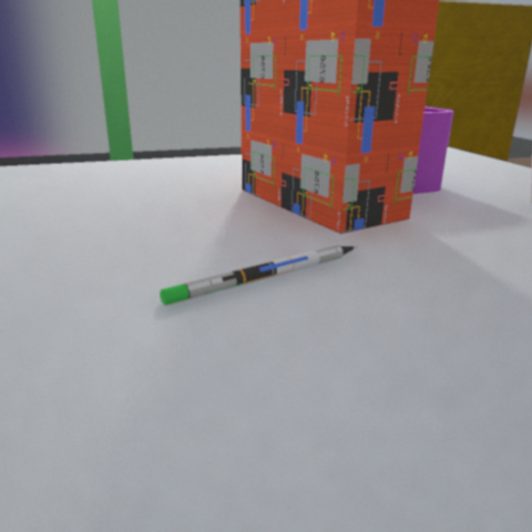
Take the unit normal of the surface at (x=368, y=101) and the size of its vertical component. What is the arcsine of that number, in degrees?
0
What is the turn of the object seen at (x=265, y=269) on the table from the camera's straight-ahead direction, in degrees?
56
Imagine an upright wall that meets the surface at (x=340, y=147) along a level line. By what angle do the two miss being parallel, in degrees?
0
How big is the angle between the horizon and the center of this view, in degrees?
23
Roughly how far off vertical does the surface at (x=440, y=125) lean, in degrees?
0
